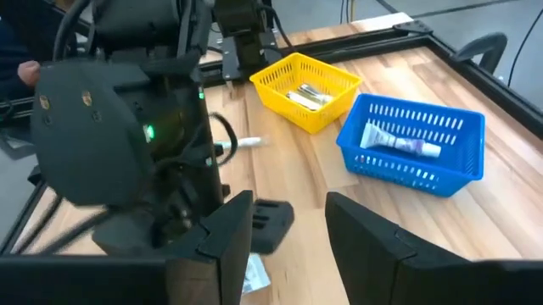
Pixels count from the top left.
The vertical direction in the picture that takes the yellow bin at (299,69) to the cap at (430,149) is down.
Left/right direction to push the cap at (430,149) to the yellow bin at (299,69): left.
